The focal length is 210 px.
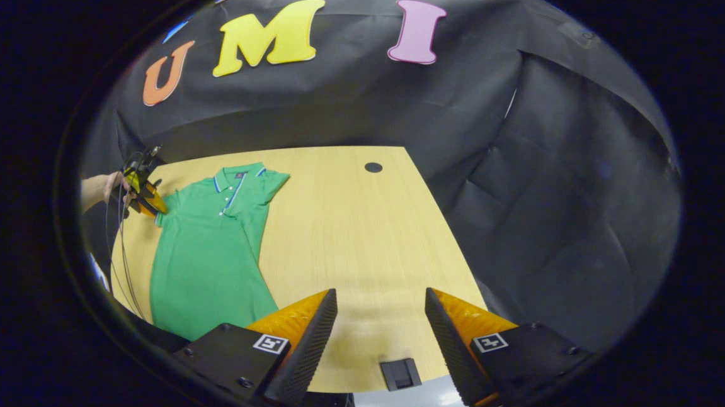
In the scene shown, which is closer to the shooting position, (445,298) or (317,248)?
(445,298)

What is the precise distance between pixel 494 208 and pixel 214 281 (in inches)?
37.30

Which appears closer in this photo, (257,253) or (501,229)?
(257,253)

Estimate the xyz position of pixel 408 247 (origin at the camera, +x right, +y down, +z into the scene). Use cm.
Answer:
(9.0, 9.9, 38.2)

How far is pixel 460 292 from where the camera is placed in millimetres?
301

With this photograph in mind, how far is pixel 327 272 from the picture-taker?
0.332m

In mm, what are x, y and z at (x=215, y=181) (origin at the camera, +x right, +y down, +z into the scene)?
(-447, -76, 491)

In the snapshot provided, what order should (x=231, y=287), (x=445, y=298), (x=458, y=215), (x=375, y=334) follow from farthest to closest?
(x=458, y=215) → (x=231, y=287) → (x=375, y=334) → (x=445, y=298)

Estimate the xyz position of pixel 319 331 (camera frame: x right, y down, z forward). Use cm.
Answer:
(-2.7, 8.4, 9.4)

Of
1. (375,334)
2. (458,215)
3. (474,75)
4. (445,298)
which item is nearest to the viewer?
(445,298)

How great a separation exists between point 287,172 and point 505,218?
0.819 meters

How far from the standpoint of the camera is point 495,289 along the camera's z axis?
29.43 inches

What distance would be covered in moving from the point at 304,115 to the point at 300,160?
0.166 m

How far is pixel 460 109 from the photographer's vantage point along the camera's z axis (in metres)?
0.573

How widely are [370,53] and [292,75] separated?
0.238 meters

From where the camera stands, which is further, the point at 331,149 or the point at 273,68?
the point at 331,149

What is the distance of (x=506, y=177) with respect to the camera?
629mm

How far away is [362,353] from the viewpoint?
0.222 metres

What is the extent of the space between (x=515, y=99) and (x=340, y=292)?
2.799 ft

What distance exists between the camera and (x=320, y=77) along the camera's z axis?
1.560ft

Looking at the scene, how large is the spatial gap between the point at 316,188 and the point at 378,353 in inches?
17.23

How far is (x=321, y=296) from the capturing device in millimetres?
132

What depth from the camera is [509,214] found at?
0.642 metres
